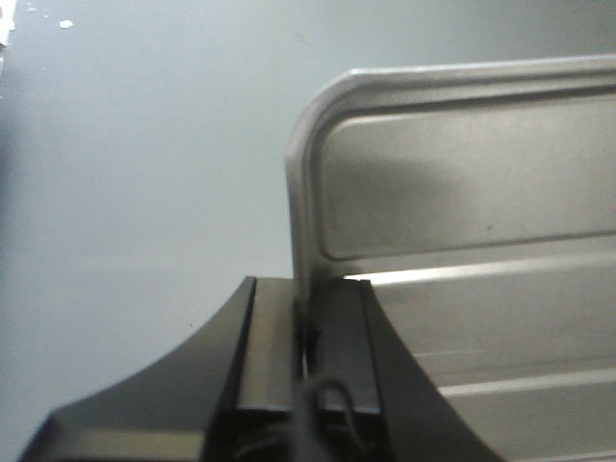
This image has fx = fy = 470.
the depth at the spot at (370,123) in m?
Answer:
0.113
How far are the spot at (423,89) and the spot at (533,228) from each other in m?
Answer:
0.052
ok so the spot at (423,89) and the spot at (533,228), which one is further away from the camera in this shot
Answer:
spot at (533,228)
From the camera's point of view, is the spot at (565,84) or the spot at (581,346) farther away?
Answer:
spot at (581,346)
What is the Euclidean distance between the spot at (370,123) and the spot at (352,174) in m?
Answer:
0.013
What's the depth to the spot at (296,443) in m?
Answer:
0.071
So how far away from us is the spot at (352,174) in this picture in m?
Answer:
0.114
